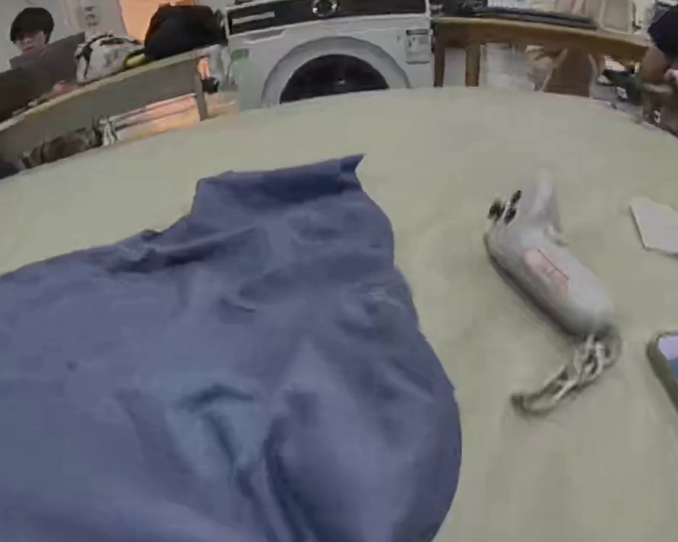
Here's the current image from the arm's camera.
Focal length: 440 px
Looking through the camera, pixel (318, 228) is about 329 millimeters away.
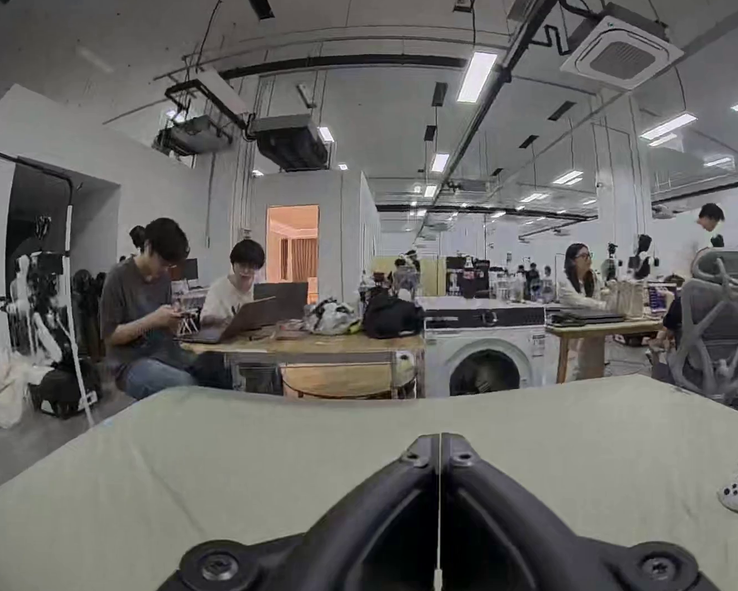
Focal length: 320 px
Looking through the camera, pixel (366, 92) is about 6313 millimeters away.
